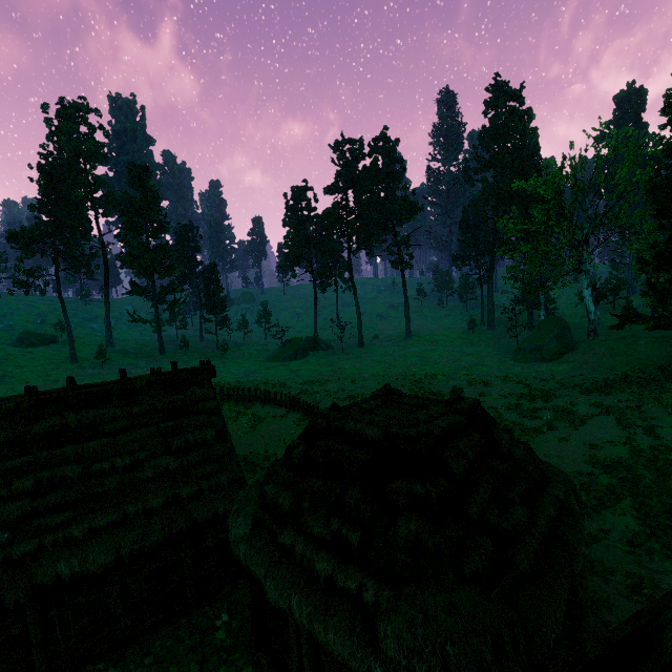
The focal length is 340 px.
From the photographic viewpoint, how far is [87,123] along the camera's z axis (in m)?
56.3

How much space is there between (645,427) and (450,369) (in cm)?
1967

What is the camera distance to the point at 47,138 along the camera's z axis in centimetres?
5372

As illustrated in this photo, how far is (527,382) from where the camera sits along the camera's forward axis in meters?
32.0

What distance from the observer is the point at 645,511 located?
12289 millimetres

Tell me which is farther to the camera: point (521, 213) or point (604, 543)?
point (521, 213)

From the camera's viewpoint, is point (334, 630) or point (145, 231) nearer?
point (334, 630)

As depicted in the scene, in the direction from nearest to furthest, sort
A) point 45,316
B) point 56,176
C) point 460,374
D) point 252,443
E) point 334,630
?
point 334,630 < point 252,443 < point 460,374 < point 56,176 < point 45,316

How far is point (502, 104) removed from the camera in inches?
2192

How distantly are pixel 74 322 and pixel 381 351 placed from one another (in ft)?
219

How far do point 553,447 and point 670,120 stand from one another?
30777 mm

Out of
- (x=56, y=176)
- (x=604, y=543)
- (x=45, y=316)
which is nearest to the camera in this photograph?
(x=604, y=543)

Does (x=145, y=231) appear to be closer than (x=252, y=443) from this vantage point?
No

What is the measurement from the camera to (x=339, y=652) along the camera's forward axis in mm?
5590

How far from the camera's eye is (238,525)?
821 centimetres

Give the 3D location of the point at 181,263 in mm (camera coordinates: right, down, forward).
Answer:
(-31920, -15040, 69250)

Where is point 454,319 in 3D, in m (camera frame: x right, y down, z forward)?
(25.60, -3.53, 72.81)

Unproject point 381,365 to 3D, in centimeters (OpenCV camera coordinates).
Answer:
(593, 388, 4359)

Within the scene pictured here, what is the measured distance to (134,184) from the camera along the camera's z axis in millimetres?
56781

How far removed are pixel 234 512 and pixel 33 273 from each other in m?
59.0

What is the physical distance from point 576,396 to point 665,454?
1051cm

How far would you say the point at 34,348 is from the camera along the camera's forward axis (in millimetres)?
57562

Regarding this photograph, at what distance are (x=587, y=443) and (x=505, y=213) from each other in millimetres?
48374
